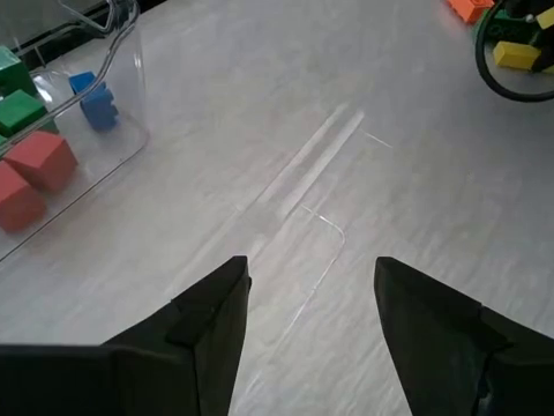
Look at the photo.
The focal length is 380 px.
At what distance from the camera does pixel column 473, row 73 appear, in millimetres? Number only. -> 416
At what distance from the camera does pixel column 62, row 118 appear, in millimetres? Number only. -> 316
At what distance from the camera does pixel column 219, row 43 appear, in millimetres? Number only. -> 399
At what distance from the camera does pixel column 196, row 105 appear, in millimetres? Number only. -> 344
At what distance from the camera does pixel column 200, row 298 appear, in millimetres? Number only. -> 77
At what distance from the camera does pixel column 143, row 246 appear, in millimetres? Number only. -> 261
